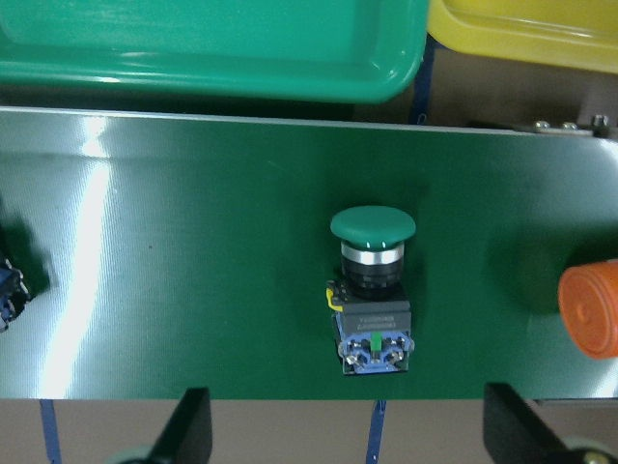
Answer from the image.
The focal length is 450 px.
Question: In the real world, how long is the green button at x=370, y=227?
a: 0.14 metres
b: 0.08 metres
c: 0.02 metres
d: 0.04 metres
Answer: d

